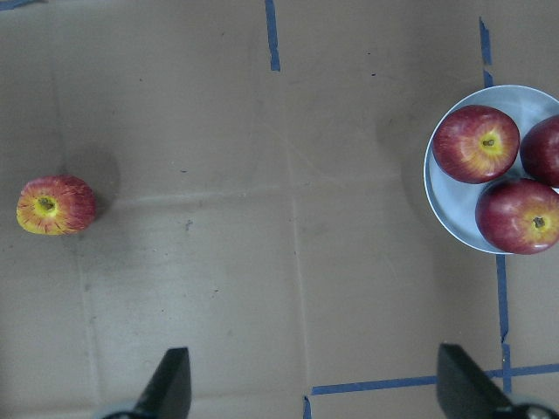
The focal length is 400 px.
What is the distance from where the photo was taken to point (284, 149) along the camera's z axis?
453 millimetres

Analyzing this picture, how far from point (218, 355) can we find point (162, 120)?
0.905 feet

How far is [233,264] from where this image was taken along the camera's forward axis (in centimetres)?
46.0

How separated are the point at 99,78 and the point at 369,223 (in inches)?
13.55

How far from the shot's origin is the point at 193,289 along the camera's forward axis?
0.462 m

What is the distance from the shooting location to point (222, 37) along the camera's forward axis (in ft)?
1.467

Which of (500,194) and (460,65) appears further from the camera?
(460,65)

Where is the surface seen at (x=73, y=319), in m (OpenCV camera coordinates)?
(-0.244, 0.130, 0.465)

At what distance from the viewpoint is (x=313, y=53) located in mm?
448

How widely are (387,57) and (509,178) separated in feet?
0.602

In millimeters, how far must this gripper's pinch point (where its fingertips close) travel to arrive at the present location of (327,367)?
334

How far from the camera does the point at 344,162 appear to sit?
45.4 centimetres

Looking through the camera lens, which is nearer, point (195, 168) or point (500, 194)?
point (500, 194)

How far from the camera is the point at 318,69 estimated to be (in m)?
0.449

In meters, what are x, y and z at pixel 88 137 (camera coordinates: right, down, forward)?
(-0.221, -0.078, 0.454)

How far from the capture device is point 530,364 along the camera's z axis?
1.528 feet

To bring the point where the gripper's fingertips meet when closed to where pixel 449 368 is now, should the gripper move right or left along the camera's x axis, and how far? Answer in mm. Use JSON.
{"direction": "right", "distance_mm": 44}

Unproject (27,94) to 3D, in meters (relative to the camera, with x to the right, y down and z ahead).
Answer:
(-0.290, -0.126, 0.452)

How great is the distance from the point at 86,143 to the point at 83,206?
0.265 ft

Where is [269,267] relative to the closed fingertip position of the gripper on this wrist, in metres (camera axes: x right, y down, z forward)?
(-0.028, 0.009, 0.301)

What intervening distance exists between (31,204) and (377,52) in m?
0.396

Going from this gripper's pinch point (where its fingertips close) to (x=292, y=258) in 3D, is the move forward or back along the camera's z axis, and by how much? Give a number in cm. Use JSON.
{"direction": "forward", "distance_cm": 30.0}

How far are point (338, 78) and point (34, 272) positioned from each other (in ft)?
1.351

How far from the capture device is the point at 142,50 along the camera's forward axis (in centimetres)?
44.9
